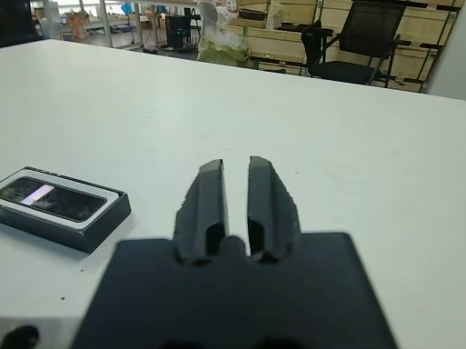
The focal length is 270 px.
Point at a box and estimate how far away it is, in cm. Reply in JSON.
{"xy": [94, 222], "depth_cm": 19.1}
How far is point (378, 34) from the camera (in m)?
1.933
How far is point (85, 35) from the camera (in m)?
3.697
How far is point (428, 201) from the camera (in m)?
0.267
